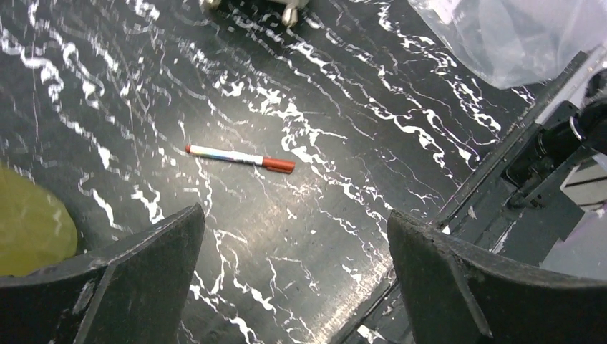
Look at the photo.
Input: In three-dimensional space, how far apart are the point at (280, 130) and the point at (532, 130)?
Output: roughly 15.4 inches
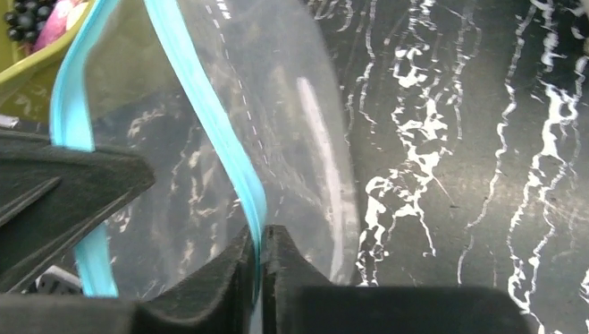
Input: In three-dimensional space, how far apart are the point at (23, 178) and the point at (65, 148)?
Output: roughly 0.7 inches
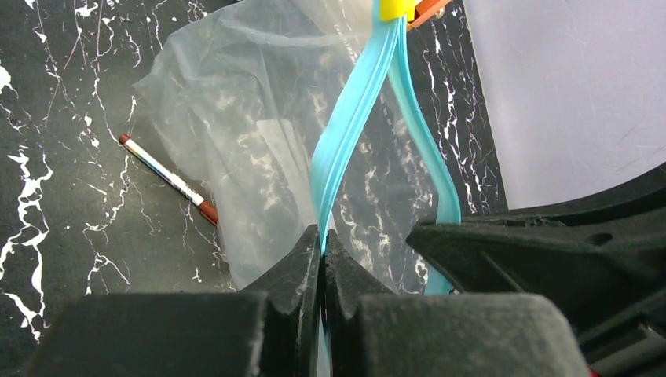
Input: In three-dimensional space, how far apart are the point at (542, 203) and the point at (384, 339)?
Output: roughly 29.5 inches
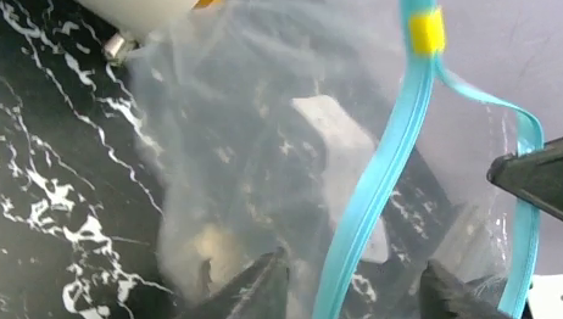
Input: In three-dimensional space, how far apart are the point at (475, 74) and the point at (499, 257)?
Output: roughly 20.5 inches
